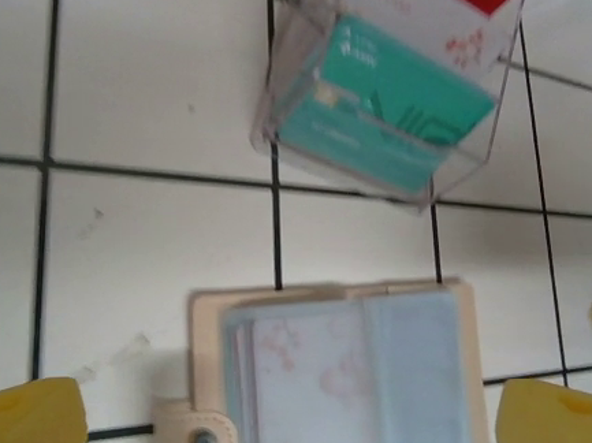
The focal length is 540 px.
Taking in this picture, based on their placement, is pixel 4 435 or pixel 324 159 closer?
pixel 4 435

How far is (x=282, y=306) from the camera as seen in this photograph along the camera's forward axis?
23.5 centimetres

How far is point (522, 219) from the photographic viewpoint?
340mm

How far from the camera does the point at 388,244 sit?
0.921 feet

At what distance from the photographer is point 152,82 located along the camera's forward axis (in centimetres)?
22.8

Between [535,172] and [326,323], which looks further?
[535,172]

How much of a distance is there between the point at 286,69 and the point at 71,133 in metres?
0.097

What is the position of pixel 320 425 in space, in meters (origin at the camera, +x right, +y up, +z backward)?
(0.011, -0.088, -0.235)

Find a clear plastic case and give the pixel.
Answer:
(283, 108)

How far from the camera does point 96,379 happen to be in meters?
0.198

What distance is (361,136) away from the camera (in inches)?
9.80

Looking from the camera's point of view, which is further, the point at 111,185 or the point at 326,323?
the point at 326,323

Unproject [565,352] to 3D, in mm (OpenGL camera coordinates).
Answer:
(167, -81, -340)

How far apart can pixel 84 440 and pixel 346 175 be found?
0.639 feet

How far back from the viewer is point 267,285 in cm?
24.1

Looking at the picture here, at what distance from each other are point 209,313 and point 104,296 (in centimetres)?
4.3

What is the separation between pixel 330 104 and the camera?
23.5 centimetres

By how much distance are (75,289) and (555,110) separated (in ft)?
1.098
